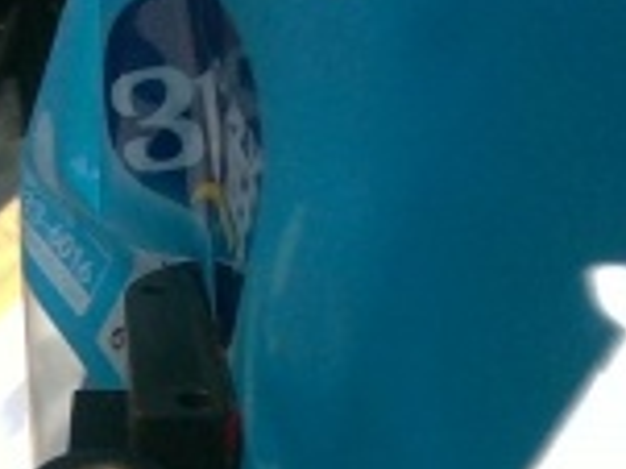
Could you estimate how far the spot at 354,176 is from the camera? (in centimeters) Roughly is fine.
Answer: 6
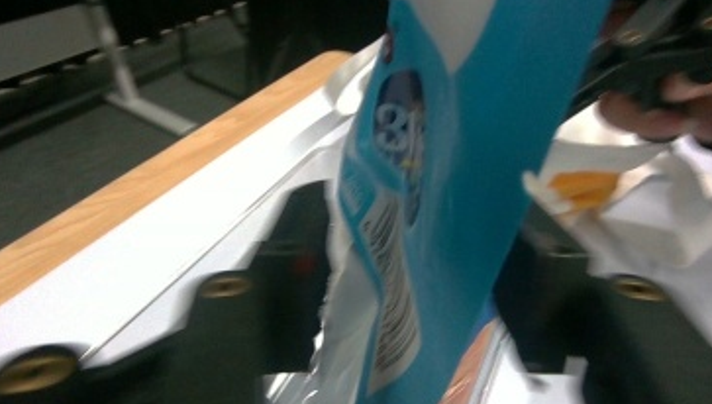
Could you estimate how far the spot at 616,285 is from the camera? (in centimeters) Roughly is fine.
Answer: 7
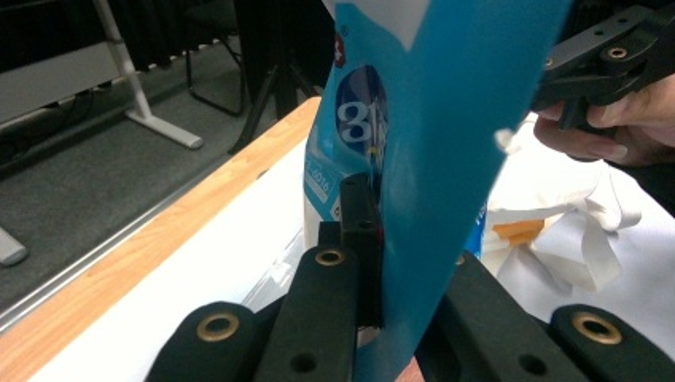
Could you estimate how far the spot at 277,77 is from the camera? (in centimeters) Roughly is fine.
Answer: 154
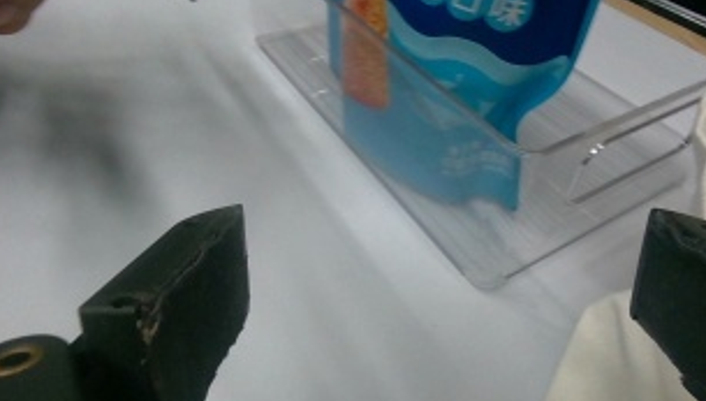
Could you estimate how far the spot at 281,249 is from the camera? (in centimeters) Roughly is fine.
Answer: 23
